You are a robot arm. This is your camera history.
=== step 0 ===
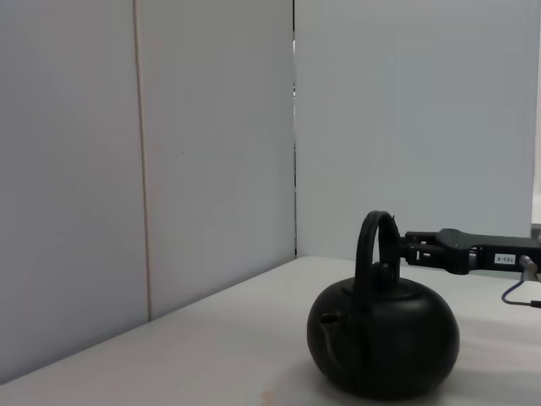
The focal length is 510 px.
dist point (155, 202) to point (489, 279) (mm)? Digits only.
515
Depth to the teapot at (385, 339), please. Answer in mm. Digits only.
413
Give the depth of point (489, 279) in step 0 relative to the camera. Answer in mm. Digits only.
796
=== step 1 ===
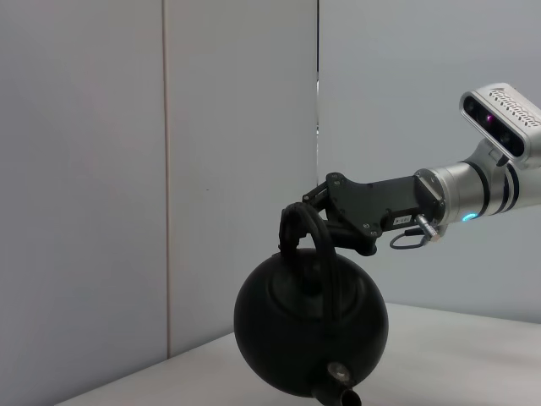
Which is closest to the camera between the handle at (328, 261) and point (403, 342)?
handle at (328, 261)
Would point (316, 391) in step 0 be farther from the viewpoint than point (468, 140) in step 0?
no
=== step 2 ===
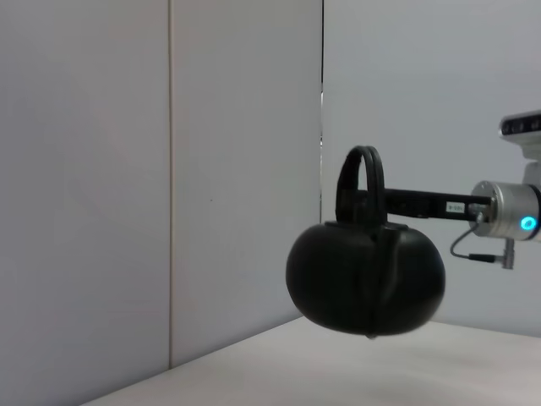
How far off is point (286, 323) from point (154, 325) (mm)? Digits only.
293
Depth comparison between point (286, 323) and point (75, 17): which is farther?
point (286, 323)
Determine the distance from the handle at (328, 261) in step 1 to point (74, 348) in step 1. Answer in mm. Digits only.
326
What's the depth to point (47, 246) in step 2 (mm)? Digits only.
509
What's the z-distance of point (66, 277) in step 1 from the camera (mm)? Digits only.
529
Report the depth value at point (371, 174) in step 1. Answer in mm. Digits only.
899
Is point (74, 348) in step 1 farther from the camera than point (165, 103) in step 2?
no
